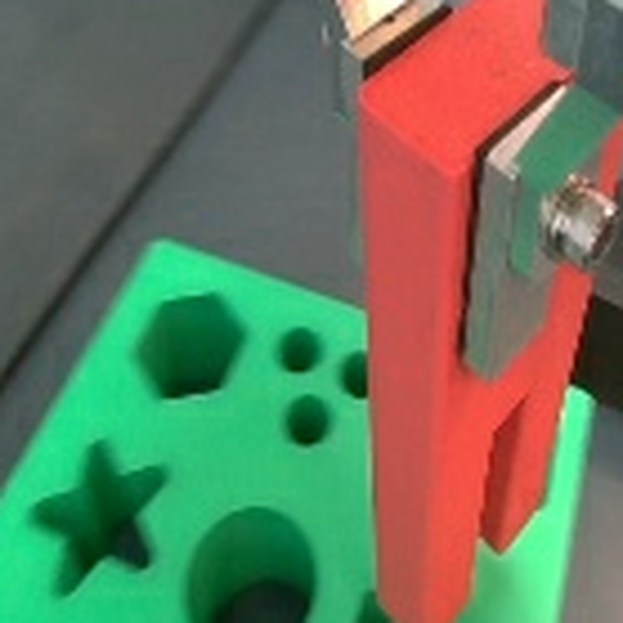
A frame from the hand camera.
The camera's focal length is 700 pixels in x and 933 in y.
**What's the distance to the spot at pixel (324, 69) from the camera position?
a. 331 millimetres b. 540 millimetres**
b

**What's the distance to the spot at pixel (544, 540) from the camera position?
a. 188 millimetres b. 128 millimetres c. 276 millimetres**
c

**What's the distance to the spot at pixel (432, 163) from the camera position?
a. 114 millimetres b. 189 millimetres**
a

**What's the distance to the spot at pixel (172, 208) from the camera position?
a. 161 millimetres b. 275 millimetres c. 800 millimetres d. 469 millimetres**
d

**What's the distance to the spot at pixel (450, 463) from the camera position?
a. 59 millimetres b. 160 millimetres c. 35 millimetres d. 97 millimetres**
b

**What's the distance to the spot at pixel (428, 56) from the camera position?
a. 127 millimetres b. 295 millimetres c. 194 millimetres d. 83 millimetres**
a

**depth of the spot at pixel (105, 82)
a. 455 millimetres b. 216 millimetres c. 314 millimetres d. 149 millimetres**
a

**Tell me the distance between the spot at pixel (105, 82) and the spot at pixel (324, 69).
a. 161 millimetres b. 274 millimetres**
a

